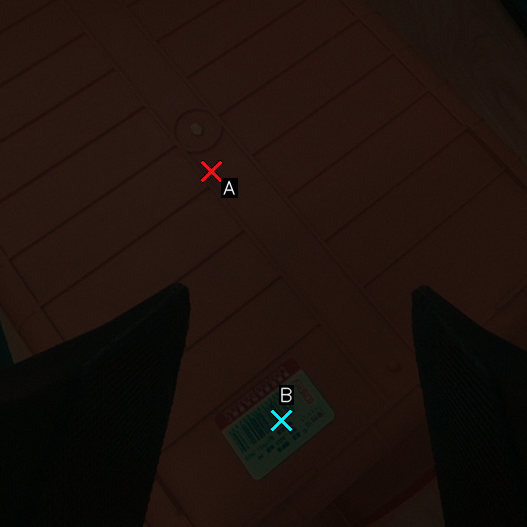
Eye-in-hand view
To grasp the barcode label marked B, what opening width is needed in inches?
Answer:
1.6 inches.
